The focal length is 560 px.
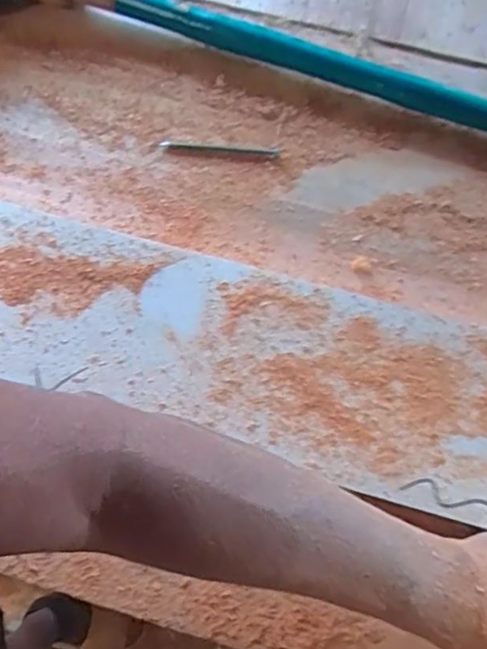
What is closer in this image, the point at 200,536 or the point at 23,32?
the point at 200,536

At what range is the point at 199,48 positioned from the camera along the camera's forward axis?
48.5cm

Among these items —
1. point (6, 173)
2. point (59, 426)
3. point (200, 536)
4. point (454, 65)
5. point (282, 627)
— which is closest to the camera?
point (59, 426)

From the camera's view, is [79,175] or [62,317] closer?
[62,317]

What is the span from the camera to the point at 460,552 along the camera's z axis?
0.348 m

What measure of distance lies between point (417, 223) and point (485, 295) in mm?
77

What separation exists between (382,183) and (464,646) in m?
0.328

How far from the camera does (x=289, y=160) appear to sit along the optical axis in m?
0.471

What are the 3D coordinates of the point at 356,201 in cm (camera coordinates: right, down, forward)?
(9.2, -10.4, 46.6)

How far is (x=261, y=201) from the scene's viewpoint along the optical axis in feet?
1.504

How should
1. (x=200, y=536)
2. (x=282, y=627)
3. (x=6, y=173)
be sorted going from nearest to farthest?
(x=200, y=536) < (x=282, y=627) < (x=6, y=173)

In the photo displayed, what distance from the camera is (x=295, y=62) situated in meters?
0.482

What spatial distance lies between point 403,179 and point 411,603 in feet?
1.039

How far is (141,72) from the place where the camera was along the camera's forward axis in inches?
18.81

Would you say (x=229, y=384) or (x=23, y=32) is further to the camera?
(x=23, y=32)

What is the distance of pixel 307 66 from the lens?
483mm

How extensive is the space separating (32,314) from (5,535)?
19.7cm

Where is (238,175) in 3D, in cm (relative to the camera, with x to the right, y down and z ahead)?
(-0.6, -12.7, 46.3)

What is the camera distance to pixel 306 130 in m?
0.478

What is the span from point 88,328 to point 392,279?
9.38 inches

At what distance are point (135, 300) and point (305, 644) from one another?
0.255 meters

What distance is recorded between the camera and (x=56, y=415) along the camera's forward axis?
9.76 inches

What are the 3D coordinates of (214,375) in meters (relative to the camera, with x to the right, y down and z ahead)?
(-0.022, 0.035, 0.401)
